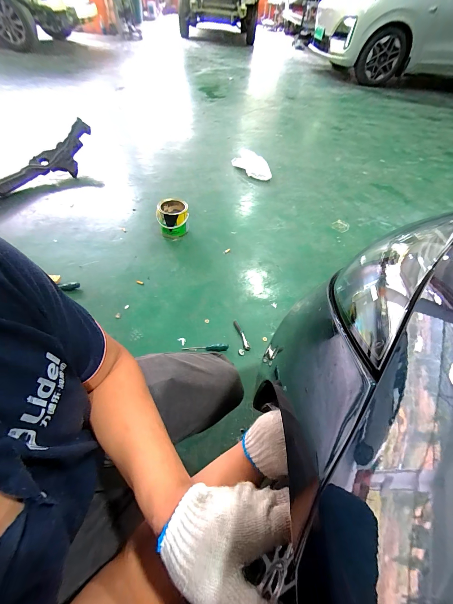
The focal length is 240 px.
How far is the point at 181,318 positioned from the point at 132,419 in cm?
73.2

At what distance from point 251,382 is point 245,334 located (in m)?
0.201

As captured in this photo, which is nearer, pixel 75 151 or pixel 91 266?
pixel 91 266

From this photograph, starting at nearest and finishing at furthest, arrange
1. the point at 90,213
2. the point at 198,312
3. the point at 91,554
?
the point at 91,554, the point at 198,312, the point at 90,213

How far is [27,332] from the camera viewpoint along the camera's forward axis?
0.693 ft

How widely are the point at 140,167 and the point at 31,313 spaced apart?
6.619ft

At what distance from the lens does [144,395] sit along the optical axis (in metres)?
0.355

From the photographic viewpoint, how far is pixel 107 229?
136.5 cm

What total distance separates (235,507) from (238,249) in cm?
121.6

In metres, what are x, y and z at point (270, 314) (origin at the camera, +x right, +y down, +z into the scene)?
(0.199, 0.055, 1.095)

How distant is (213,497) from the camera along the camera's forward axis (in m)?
0.247

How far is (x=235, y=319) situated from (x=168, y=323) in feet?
0.947

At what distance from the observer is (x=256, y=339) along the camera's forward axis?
1.006 meters

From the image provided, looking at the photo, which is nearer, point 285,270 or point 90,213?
point 285,270

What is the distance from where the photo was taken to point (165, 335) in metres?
0.983

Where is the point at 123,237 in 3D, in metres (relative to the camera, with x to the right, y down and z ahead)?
(-0.569, -0.359, 1.337)

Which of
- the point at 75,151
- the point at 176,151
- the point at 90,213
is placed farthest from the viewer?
the point at 176,151

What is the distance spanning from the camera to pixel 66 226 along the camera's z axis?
1373mm

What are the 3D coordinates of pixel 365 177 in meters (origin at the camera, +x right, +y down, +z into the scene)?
(1.171, -1.052, 2.037)

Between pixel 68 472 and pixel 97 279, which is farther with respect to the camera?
pixel 97 279

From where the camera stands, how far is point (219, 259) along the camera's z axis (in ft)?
4.245

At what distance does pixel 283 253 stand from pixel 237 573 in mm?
1290

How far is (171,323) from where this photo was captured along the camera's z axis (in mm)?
1024
